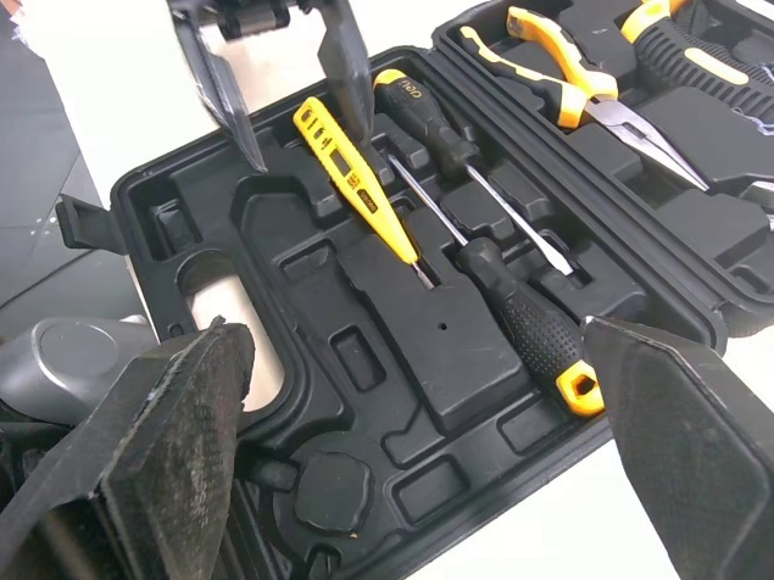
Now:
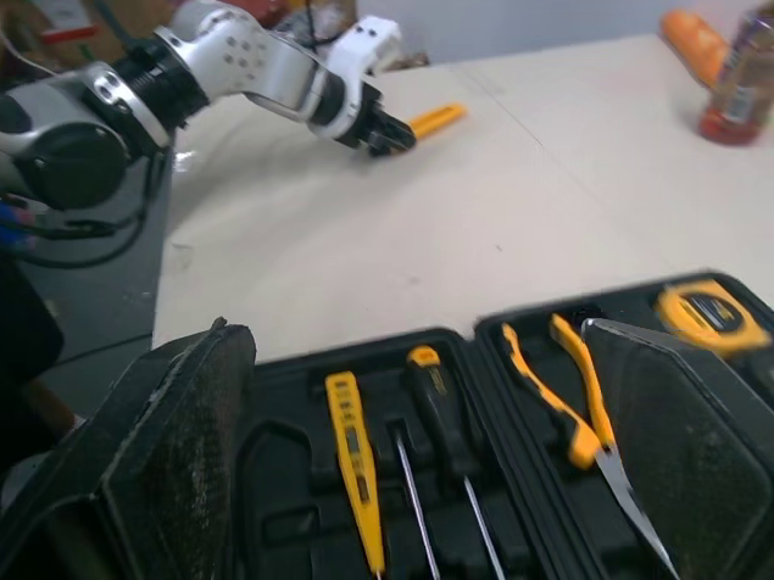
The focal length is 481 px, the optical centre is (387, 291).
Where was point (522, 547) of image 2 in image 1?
[541, 199]
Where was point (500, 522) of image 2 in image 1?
[512, 186]
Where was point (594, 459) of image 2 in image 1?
[584, 112]
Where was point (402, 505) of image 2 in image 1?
[410, 210]
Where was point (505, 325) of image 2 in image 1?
[463, 28]
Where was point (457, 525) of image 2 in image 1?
[473, 202]
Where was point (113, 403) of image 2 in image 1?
on the gripper
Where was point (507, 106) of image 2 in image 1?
out of view
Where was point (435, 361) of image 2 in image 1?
[402, 76]
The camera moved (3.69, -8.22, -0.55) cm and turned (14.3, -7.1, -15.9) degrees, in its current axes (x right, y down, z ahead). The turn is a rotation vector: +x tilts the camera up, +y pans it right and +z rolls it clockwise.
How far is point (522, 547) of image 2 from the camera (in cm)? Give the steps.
Match in image 1: (541, 199)
Lens distortion: small
Without the rotation = (541, 199) rotated by (-14.3, 7.1, 15.9) degrees = (612, 373)
Parallax in y = 373 − 547 = -174 px
Pixels from centre = 373 − 291 = 82 px
Depth = (focal length × move down − pixels from centre × move ahead) ÷ parallax = (481 × (-8.22) − 82 × (-0.55)) ÷ (-174) = (-3953.82 − (-45.1)) ÷ (-174) = -3908.72 ÷ (-174) = 22.5 cm
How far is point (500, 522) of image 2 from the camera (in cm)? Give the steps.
Match in image 1: (512, 186)
Lens distortion: small
Without the rotation = (512, 186) rotated by (-14.3, 7.1, 15.9) degrees = (584, 352)
Parallax in y = 352 − 522 = -170 px
Pixels from centre = 352 − 291 = 61 px
Depth = (focal length × move down − pixels from centre × move ahead) ÷ parallax = (481 × (-8.22) − 61 × (-0.55)) ÷ (-170) = (-3953.82 − (-33.55)) ÷ (-170) = -3920.27 ÷ (-170) = 23.1 cm
